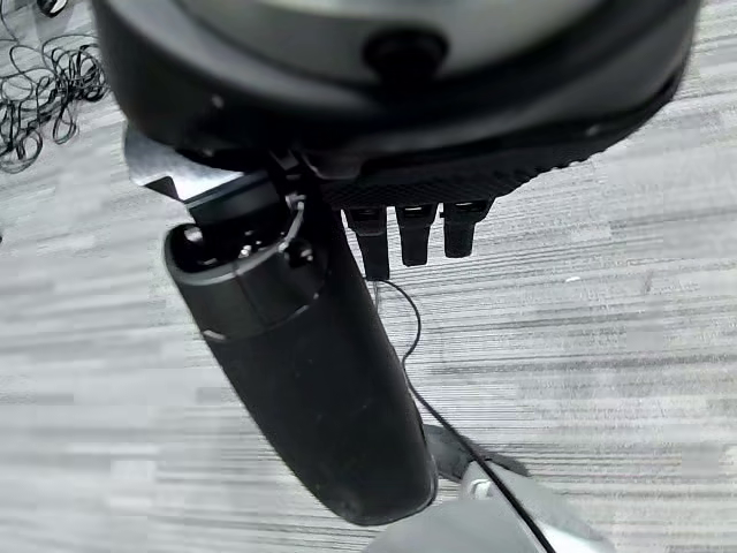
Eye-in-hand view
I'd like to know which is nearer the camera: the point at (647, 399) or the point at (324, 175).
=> The point at (324, 175).
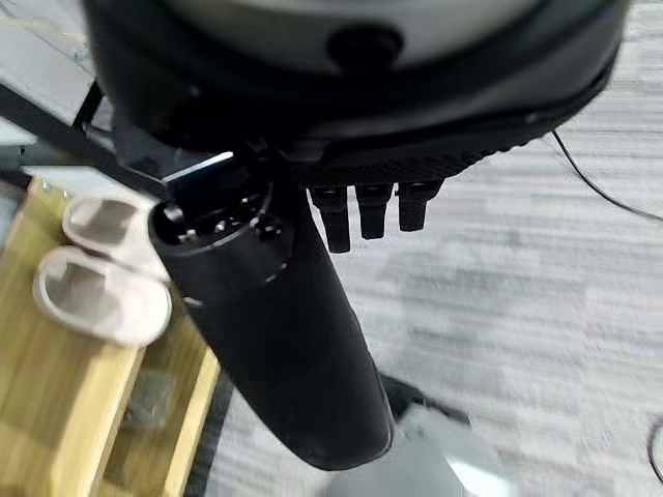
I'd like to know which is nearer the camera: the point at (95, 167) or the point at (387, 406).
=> The point at (387, 406).
